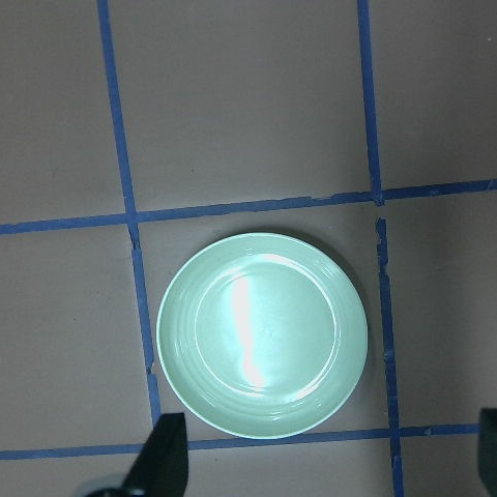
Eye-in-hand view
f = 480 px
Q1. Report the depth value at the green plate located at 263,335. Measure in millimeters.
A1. 483

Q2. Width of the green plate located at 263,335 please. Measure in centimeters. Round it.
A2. 21

